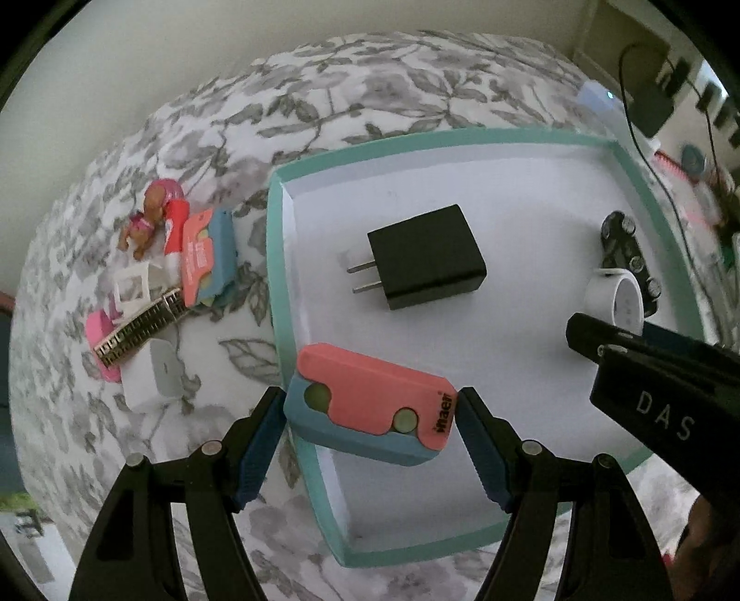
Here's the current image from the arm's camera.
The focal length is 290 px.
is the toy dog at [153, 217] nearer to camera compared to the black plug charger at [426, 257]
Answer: No
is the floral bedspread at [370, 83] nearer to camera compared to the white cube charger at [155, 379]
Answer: No
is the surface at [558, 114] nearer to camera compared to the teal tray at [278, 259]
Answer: No
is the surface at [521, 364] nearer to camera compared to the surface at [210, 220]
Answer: Yes
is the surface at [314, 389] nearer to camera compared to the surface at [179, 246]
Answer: Yes
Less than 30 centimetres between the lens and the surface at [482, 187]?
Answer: Yes
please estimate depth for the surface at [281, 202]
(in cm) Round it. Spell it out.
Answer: Sixteen centimetres
